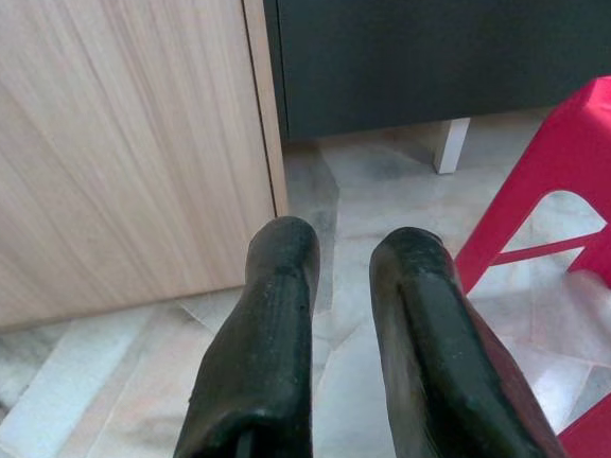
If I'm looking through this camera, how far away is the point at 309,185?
Along the camera's viewing axis, the point at 309,185 is 896 millimetres out.
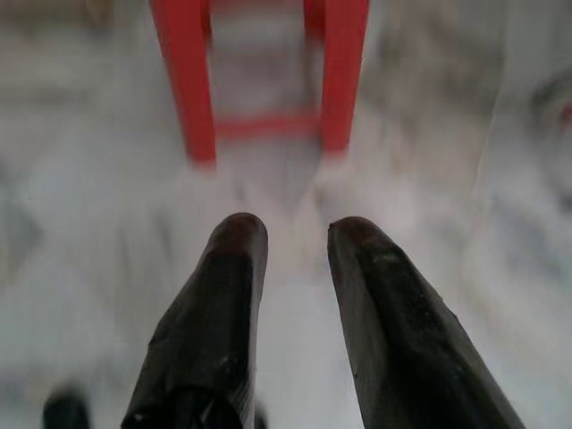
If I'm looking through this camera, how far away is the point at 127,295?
Along the camera's viewing axis, the point at 127,295 is 667 millimetres out.
